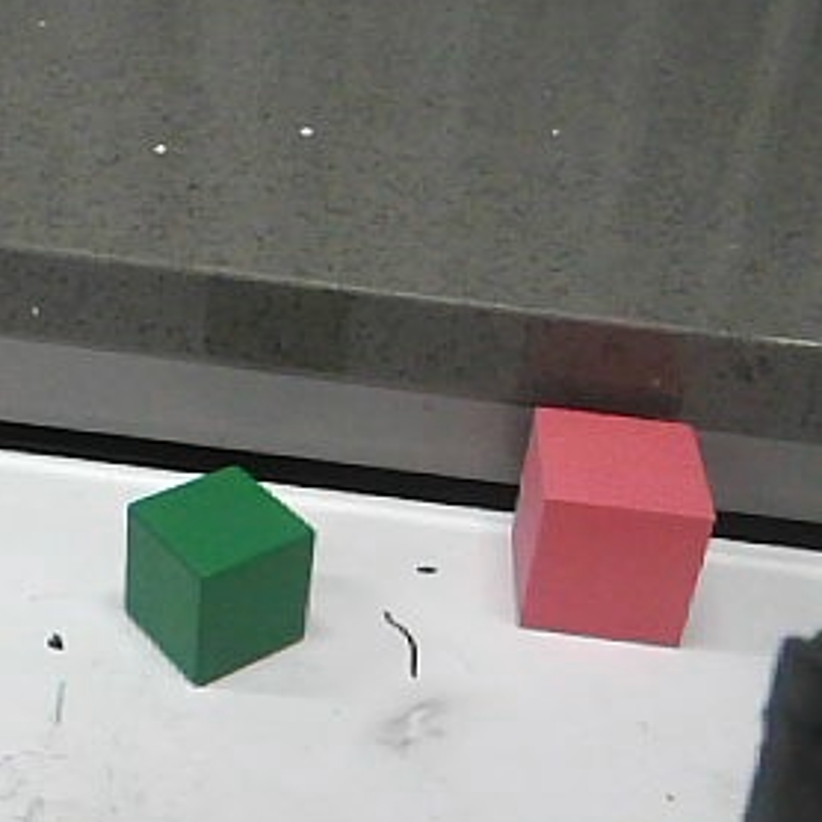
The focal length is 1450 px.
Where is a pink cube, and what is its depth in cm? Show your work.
Position in the image: (613, 527)
Edges: (599, 633), (628, 419)
Size in the image = sqrt((628 - 599)**2 + (633 - 419)**2) = 216 px
True size ~ 8.1 cm
Distance = focal length * true size / size in the image = 1450 * 8.1 / 216 = 54.4 cm
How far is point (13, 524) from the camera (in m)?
0.568
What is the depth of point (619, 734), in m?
0.498
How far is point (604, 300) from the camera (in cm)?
56.6
